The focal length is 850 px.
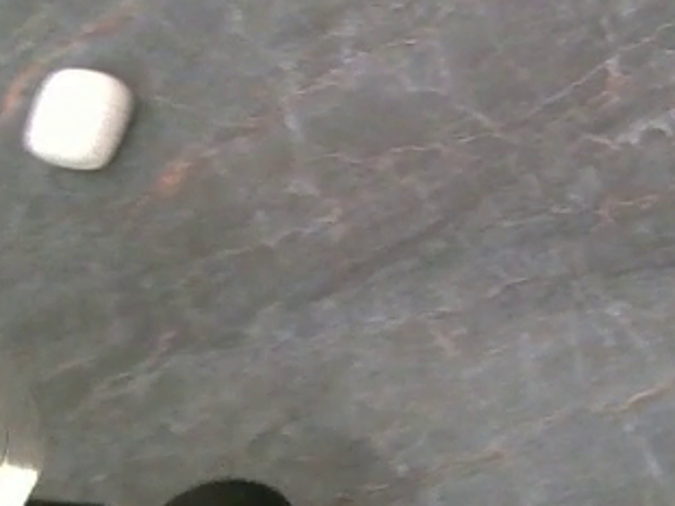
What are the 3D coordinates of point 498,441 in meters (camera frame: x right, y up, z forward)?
(0.056, -0.066, 0.292)

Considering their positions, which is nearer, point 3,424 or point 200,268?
point 3,424

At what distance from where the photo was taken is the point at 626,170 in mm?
301

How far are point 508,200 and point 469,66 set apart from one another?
2.45 inches

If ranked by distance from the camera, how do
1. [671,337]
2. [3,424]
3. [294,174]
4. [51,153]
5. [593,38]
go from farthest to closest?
[51,153] → [294,174] → [593,38] → [671,337] → [3,424]

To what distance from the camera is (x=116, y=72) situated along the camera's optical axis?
0.424 metres

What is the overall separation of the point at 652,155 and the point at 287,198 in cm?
14.9

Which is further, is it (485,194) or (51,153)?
(51,153)

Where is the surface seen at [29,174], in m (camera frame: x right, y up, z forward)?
(-0.144, 0.037, 0.427)

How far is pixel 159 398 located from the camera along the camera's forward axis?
1.174 feet

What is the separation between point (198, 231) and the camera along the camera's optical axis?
0.375 meters

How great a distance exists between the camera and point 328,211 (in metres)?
0.350

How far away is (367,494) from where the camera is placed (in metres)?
0.308

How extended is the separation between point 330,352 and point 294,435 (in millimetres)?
34

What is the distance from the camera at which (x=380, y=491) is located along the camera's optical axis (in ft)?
1.001

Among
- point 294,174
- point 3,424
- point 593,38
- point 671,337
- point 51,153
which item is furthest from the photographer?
point 51,153

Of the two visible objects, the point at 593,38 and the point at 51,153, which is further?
the point at 51,153

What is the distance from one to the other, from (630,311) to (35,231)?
27.3 centimetres

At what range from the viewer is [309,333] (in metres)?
0.337

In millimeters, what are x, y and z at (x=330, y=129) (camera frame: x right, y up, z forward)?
(-2, 52, 361)

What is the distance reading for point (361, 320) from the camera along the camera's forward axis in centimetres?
32.9

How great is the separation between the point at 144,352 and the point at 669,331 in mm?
213

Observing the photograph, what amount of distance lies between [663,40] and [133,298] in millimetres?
242
